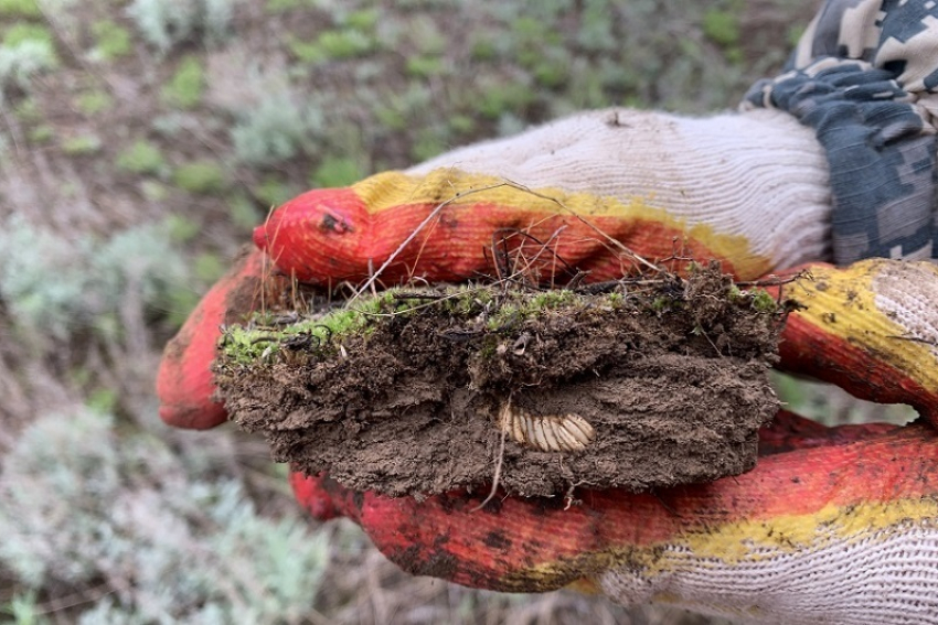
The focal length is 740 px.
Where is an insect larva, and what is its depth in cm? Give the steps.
Pixel: (545, 429)
Opposite edges: (499, 420), (593, 438)
Span in pixels = √((593 - 499)² + (438 - 420)²) = 96 px
Physical span ≈ 2.3 cm
Depth = focal length · physical span / span in pixels = 740 · 2.3 / 96 = 17.7 cm
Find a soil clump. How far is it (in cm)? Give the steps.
Pixel: (515, 384)
Opposite edges: (220, 392), (767, 375)
Span in pixels = √((767 - 220)² + (392 - 375)²) = 547 px
Physical span ≈ 13.3 cm
Depth = focal length · physical span / span in pixels = 740 · 13.3 / 547 = 18.0 cm
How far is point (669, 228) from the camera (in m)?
0.22
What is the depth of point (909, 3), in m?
0.22
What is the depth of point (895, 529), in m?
0.18
